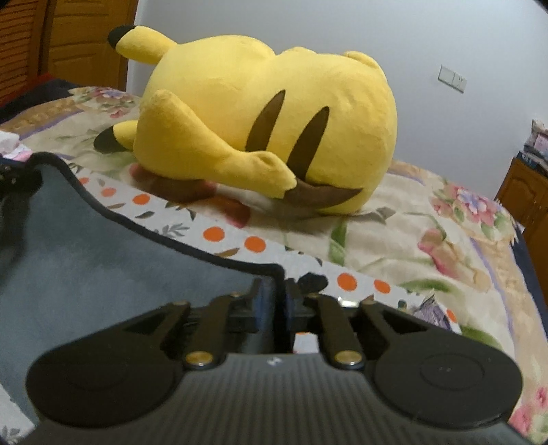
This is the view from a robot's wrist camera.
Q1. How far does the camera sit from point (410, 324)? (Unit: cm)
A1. The camera depth at point (410, 324) is 6.9 cm.

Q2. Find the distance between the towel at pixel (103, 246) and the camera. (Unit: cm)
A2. In camera coordinates, the towel at pixel (103, 246) has a depth of 17.9 cm.

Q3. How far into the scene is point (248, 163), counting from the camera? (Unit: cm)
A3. The range from the camera to point (248, 163) is 25.8 cm.

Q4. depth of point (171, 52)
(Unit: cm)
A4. Seen from the camera, point (171, 52) lies at a depth of 29.0 cm.

